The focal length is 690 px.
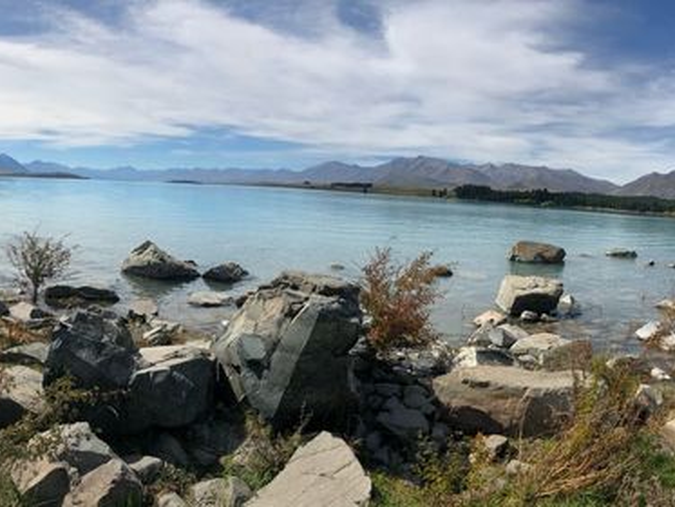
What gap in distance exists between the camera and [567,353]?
17.1 m

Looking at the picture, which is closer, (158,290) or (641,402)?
(641,402)

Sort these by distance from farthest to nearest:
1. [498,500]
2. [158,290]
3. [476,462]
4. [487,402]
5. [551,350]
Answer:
[158,290]
[551,350]
[487,402]
[476,462]
[498,500]

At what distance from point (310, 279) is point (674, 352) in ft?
40.8

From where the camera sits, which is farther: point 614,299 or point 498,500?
point 614,299

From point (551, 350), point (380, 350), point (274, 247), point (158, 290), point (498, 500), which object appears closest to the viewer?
point (498, 500)

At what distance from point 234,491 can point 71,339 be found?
3.96m

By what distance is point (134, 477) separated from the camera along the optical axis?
8723mm

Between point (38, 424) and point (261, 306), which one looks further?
point (261, 306)

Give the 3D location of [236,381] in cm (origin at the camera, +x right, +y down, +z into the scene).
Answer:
(-179, 225, 1213)

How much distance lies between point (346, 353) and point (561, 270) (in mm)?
39930

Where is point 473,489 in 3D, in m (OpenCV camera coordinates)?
(1.76, 3.08, 9.17)

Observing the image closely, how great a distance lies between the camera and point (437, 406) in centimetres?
1316

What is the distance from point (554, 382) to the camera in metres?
12.7

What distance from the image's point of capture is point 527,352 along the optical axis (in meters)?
20.9

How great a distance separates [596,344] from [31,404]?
19.5 m

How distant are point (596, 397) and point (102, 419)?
24.9 ft

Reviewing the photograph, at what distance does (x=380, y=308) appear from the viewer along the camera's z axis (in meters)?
15.9

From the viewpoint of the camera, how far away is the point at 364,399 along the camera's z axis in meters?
13.2

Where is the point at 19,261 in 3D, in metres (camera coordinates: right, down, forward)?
(-15.03, 0.39, 31.88)

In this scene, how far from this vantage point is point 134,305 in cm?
2615

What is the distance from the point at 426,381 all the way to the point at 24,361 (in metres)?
8.36

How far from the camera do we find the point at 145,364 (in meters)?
11.7
